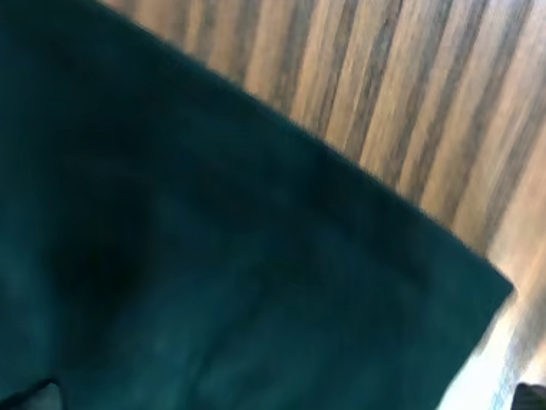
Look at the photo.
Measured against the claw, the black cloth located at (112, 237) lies left.
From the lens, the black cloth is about 4 in away.
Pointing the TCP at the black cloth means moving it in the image up.
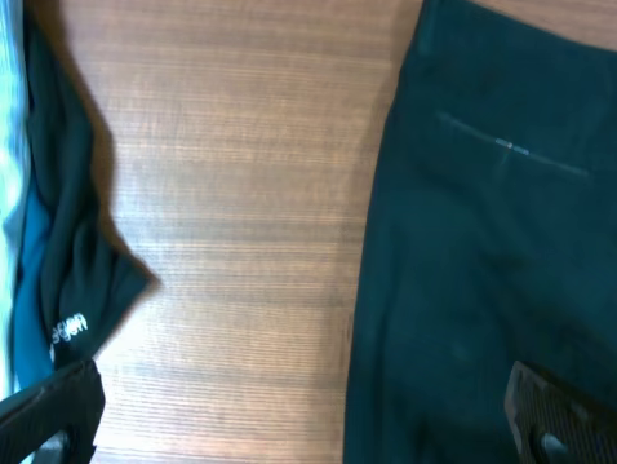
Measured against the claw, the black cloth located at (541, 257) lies right.
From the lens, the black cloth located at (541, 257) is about 12 in away.
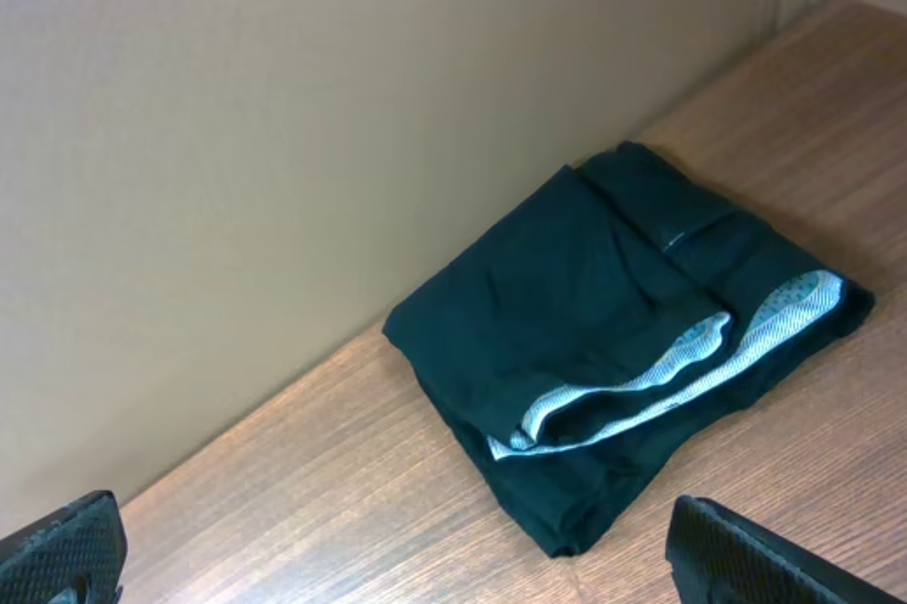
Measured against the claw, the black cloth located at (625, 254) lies right.
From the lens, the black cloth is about 18 in away.
